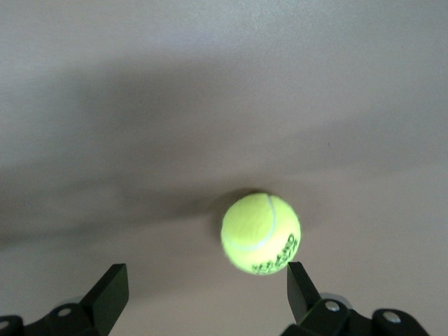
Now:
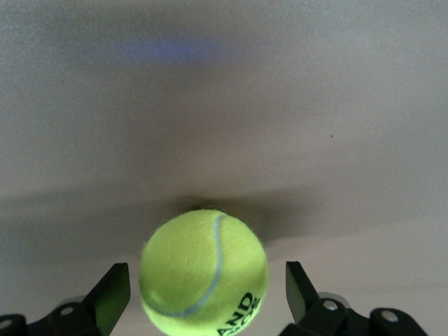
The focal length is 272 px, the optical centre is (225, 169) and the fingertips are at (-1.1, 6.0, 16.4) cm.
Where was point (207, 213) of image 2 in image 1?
[260, 194]
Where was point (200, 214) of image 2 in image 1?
[256, 195]
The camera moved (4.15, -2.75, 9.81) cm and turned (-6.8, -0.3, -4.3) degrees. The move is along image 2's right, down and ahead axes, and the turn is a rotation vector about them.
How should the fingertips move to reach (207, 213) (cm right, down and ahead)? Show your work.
In image 1: (260, 194)
Lens distortion: small
With the camera's turn undone = (260, 194) rotated by (6.8, 0.3, 4.3) degrees = (261, 164)
Shift in x = 261 - 207 = 54 px
Pixels from centre = 261 - 225 = 36 px
Depth = (focal length * move right - pixels from centre * move ahead) / shift = (272 * 4.15 - 36 * 9.81) / 54 = (1128.8 - 353.16) / 54 = 775.64 / 54 = 14.4 cm
Right of the camera = (x - centre x) * depth / focal length = (207 - 225) * 14.4 / 272 = -1.0 cm
Down from the camera = (y - centre y) * depth / focal length = (213 - 169) * 14.4 / 272 = 2.3 cm
From the fingertips = (right, down, depth) - fingertips = (-1.0, 2.3, 14.4) - (-1.1, 6.0, 16.4) = (0.1, -3.7, -2.0) cm
Between the fingers? no
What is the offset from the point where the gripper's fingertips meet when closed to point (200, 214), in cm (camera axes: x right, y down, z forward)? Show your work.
In image 1: (256, 195)
Lens distortion: small
With the camera's turn undone = (256, 195) rotated by (6.8, 0.3, 4.3) degrees = (256, 165)
Shift in x = 256 - 200 = 56 px
Pixels from centre = 256 - 225 = 31 px
Depth = (focal length * move right - pixels from centre * move ahead) / shift = (272 * 4.15 - 31 * 9.81) / 56 = (1128.8 - 304.11) / 56 = 824.69 / 56 = 14.7 cm
Right of the camera = (x - centre x) * depth / focal length = (200 - 225) * 14.7 / 272 = -1.4 cm
Down from the camera = (y - centre y) * depth / focal length = (214 - 169) * 14.7 / 272 = 2.4 cm
From the fingertips = (right, down, depth) - fingertips = (-1.4, 2.4, 14.7) - (-1.1, 6.0, 16.4) = (-0.3, -3.6, -1.7) cm
Between the fingers? no
